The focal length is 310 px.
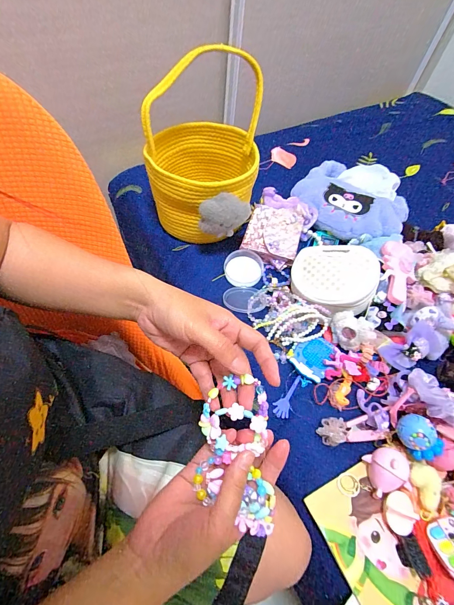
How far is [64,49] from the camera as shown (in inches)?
25.51

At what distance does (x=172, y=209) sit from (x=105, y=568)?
559 mm

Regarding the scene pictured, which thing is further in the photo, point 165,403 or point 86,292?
point 165,403

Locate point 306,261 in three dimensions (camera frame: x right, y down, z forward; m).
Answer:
(0.153, -0.081, 0.594)

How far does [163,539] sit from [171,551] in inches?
0.42

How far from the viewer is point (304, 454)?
480 mm

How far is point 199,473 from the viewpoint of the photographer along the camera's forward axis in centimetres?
27.7

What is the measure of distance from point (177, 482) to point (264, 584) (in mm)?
215

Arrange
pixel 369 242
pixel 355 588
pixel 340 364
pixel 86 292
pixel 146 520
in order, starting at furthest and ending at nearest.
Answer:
1. pixel 369 242
2. pixel 340 364
3. pixel 355 588
4. pixel 86 292
5. pixel 146 520

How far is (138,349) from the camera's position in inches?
20.20

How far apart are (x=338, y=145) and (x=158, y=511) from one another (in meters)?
1.02

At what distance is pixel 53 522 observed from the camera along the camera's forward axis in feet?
0.94

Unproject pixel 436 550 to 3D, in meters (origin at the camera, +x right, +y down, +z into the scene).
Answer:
(0.271, 0.320, 0.411)

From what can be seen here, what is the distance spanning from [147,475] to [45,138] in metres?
0.41

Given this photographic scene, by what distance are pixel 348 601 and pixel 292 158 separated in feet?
3.02

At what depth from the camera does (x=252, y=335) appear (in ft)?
0.99

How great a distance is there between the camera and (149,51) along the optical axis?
74.6 centimetres

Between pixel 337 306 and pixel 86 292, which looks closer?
pixel 86 292

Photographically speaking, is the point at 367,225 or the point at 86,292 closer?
the point at 86,292

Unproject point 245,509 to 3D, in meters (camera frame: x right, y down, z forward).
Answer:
(0.016, 0.175, 0.265)

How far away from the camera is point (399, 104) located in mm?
1025

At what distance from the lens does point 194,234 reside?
0.65 meters

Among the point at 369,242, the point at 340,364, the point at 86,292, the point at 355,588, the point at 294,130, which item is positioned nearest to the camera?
the point at 86,292
